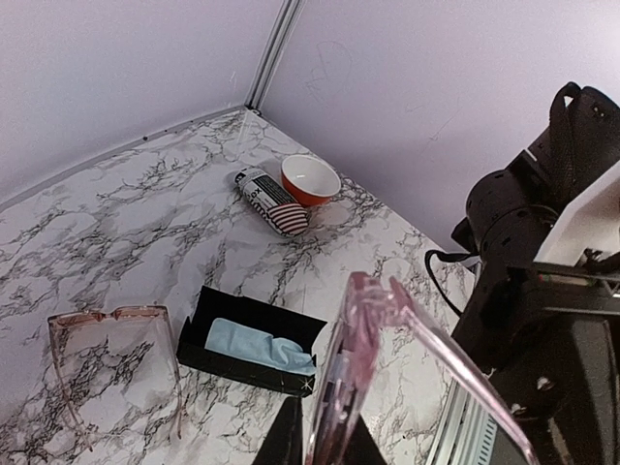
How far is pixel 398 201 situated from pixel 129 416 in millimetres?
716

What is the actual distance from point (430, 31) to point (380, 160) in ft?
1.076

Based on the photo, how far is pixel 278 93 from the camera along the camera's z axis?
80.9cm

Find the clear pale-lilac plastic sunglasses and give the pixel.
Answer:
(352, 368)

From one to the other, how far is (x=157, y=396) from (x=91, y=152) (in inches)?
17.66

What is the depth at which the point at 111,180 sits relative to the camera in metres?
0.468

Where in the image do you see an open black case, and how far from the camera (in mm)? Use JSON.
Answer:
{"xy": [248, 339], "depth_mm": 386}

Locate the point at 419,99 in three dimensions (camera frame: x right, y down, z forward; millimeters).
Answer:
(226, -304, 645)

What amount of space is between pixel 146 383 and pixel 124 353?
45 mm

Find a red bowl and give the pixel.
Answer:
(310, 179)

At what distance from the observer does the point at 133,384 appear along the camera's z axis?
302 millimetres

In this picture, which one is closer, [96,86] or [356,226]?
[96,86]

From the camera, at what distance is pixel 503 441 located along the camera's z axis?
43.0 centimetres

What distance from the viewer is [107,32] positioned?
0.359m

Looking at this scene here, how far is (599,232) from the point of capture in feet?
0.305

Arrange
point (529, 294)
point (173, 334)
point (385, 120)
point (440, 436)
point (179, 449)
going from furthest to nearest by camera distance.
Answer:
1. point (385, 120)
2. point (440, 436)
3. point (173, 334)
4. point (179, 449)
5. point (529, 294)

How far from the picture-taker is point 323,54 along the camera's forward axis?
0.700m

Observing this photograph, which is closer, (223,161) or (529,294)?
(529,294)

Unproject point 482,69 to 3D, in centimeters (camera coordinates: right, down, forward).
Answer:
(33.8, -34.4, 54.5)

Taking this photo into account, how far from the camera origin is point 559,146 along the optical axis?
14.2cm
